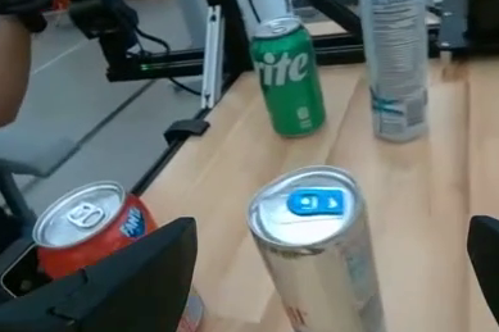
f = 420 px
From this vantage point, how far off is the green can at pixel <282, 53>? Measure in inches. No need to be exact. 16 in.
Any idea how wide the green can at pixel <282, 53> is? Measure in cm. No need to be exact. 6 cm.
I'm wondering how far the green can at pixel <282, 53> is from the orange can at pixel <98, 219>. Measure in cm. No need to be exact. 25 cm.
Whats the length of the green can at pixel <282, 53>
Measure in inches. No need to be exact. 5 in.
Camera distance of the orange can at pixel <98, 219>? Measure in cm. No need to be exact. 23 cm.
